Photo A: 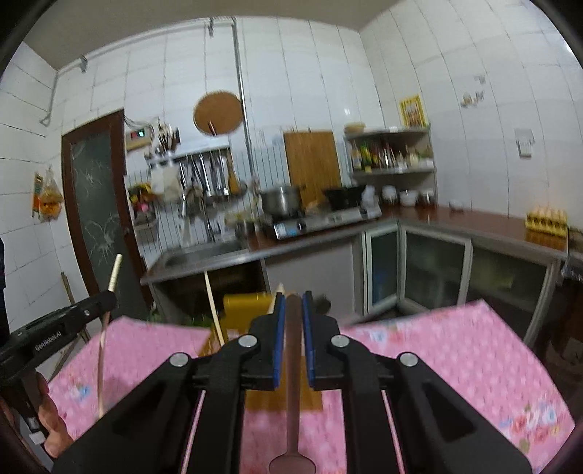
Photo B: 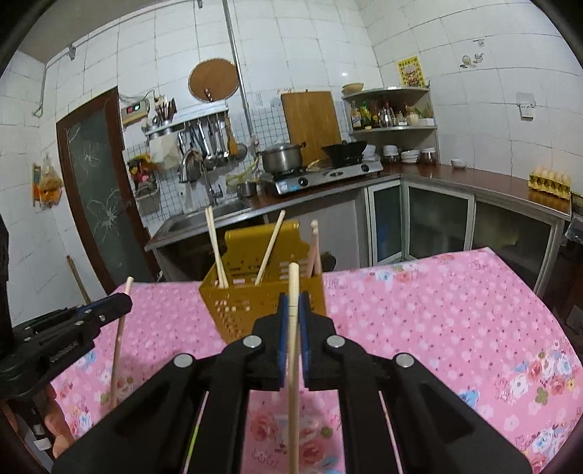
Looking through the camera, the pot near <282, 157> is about 1.226 m away.
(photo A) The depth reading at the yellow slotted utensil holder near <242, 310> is 0.298 m.
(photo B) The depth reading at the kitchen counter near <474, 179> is 0.918 m.
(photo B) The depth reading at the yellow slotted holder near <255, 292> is 0.249 m.
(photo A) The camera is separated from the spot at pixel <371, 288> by 1.377 m.
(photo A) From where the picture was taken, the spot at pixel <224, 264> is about 1.015 m away.
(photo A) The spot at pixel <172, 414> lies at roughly 0.040 m from the camera.
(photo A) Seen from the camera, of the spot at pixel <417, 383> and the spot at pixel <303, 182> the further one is the spot at pixel <303, 182>.
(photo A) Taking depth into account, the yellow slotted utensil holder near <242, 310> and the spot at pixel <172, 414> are 0.267 m apart.
